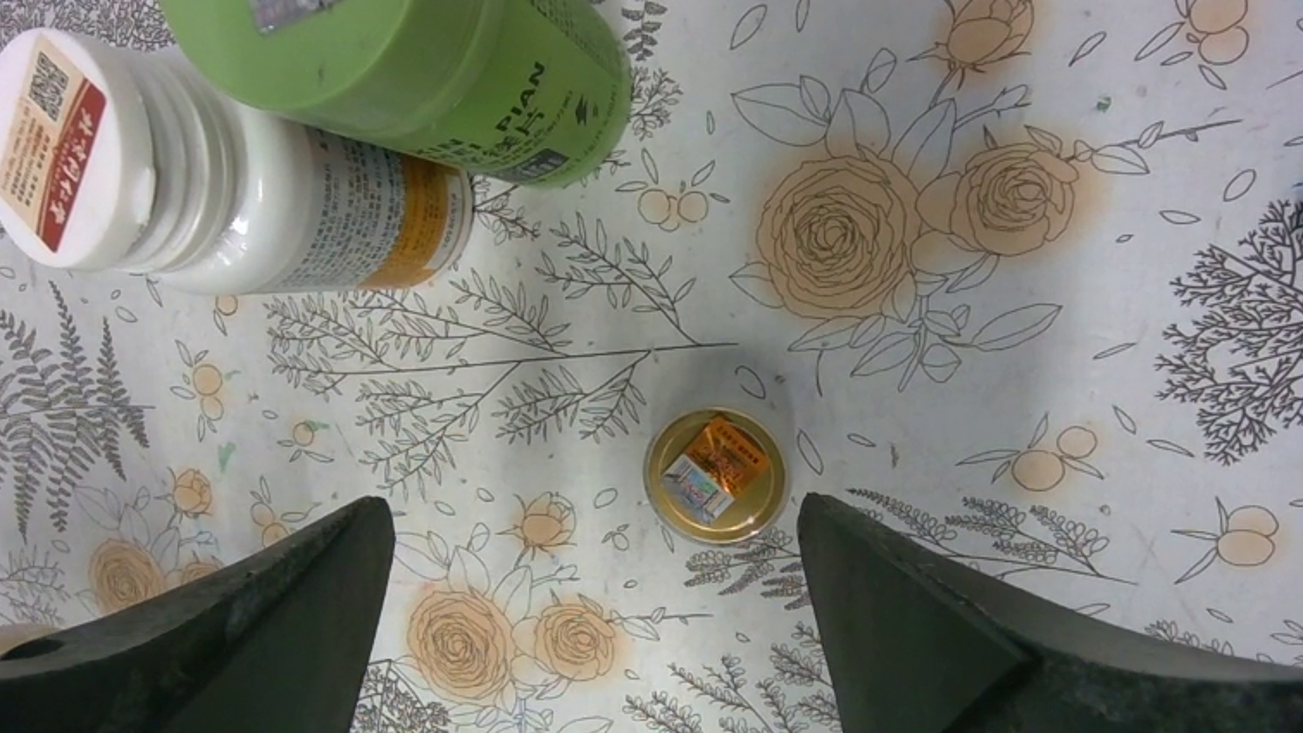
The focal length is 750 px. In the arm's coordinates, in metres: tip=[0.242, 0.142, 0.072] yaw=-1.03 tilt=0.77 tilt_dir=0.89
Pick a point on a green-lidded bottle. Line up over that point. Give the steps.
Green-lidded bottle: at (481, 85)
Going straight down, the gripper lands at: (660, 458)
Gap right in the image ~ -0.016 m
Gap up in the image ~ 0.080 m
Image right, in the arm's axes = (cos(yaw), sin(yaw)) = (cos(-1.03), sin(-1.03)) = (0.515, -0.857)
Image up, in the arm's axes = (-sin(yaw), cos(yaw)) = (0.857, 0.515)
Move = gap right * image right + gap up * image up = -0.016 * (0.515, -0.857) + 0.080 * (0.857, 0.515) = (0.060, 0.055) m
Target = tip + move = (0.242, 0.142) + (0.060, 0.055) = (0.302, 0.197) m
Distance to move = sqrt(0.060**2 + 0.055**2) = 0.081 m
Lined up before moving (within 0.02 m)? 0.081 >= 0.02, so no
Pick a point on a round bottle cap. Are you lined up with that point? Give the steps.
Round bottle cap: at (61, 119)
Going straight down, the gripper lands at: (660, 458)
Gap right in the image ~ -0.079 m
Gap up in the image ~ 0.073 m
Image right, in the arm's axes = (cos(yaw), sin(yaw)) = (cos(-1.03), sin(-1.03)) = (0.515, -0.857)
Image up, in the arm's axes = (-sin(yaw), cos(yaw)) = (0.857, 0.515)
Move = gap right * image right + gap up * image up = -0.079 * (0.515, -0.857) + 0.073 * (0.857, 0.515) = (0.022, 0.105) m
Target = tip + move = (0.242, 0.142) + (0.022, 0.105) = (0.264, 0.247) m
Distance to move = sqrt(0.022**2 + 0.105**2) = 0.107 m
Lined up (within 0.02 m)? 0.107 >= 0.02, so no
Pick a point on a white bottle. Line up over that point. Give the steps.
White bottle: at (152, 180)
Going straight down, the gripper lands at: (660, 458)
Gap right in the image ~ -0.062 m
Gap up in the image ~ 0.063 m
Image right, in the arm's axes = (cos(yaw), sin(yaw)) = (cos(-1.03), sin(-1.03)) = (0.515, -0.857)
Image up, in the arm's axes = (-sin(yaw), cos(yaw)) = (0.857, 0.515)
Move = gap right * image right + gap up * image up = -0.062 * (0.515, -0.857) + 0.063 * (0.857, 0.515) = (0.022, 0.086) m
Target = tip + move = (0.242, 0.142) + (0.022, 0.086) = (0.264, 0.228) m
Distance to move = sqrt(0.022**2 + 0.086**2) = 0.089 m
Lined up before moving (within 0.02 m)? 0.089 >= 0.02, so no
